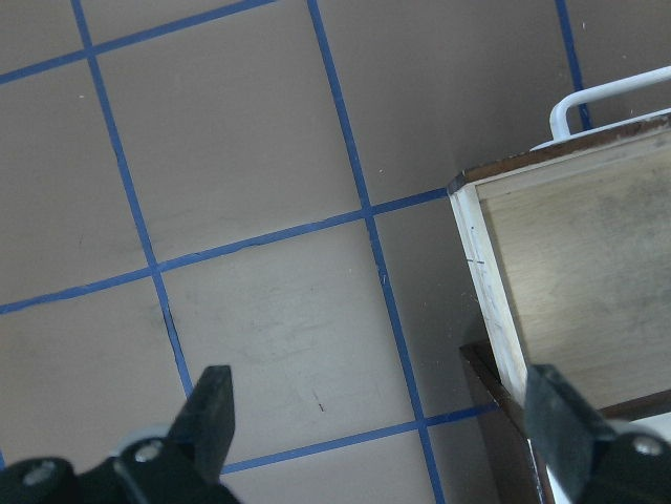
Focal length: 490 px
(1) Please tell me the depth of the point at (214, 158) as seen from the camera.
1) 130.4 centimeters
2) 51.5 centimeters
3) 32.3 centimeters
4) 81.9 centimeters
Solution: 2) 51.5 centimeters
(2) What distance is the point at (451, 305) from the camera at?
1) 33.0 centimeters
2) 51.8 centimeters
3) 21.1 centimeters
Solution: 2) 51.8 centimeters
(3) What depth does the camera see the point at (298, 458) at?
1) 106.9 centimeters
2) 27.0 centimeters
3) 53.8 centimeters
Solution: 3) 53.8 centimeters
